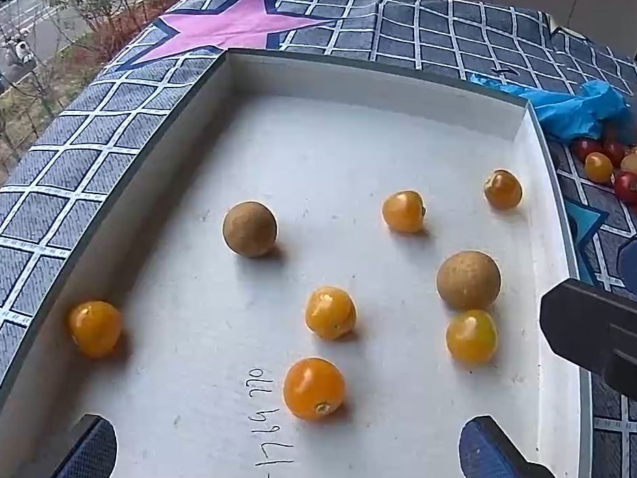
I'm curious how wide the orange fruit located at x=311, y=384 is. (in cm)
2.1 centimeters.
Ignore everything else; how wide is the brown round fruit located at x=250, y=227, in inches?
0.9 inches.
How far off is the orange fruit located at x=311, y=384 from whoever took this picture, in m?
0.139 meters.
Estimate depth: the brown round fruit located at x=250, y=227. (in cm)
17.6 centimeters.
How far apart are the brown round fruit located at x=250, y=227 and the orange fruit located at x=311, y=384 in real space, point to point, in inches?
2.9 inches.
